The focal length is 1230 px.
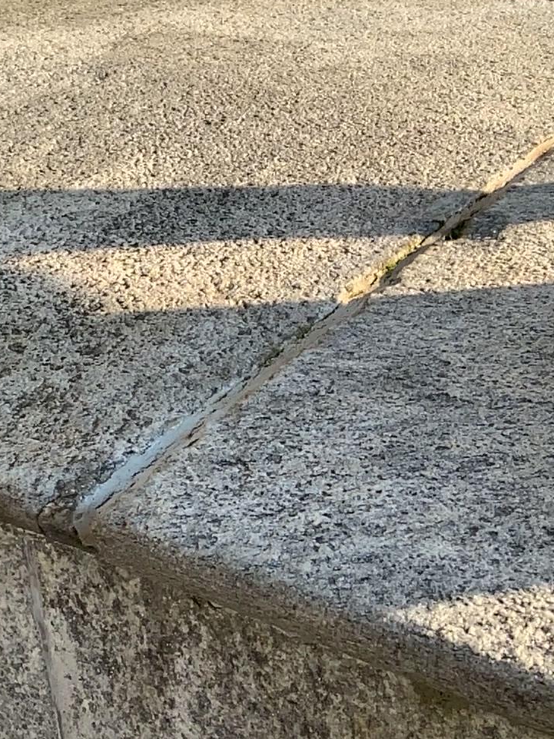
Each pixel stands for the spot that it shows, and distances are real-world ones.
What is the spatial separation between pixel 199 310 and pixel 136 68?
2.18 feet

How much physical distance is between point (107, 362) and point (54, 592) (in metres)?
0.21

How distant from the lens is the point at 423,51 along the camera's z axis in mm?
1546

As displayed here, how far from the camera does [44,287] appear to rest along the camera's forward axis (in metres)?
0.95

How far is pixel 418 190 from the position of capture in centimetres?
109

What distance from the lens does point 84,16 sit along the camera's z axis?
1.75m

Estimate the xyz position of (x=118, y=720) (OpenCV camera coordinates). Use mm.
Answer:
(-125, 278, 979)

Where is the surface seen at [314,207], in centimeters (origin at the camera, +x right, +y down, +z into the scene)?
(3, -14, 106)

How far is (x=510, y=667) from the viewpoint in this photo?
0.56 metres

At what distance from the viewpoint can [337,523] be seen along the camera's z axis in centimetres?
66

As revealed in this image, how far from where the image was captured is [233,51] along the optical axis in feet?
5.09

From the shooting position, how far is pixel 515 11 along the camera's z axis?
1.78m

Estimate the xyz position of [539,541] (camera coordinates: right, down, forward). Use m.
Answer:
(0.14, 0.09, 0.64)

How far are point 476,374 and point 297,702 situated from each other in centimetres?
26

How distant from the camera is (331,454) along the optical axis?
2.37 feet
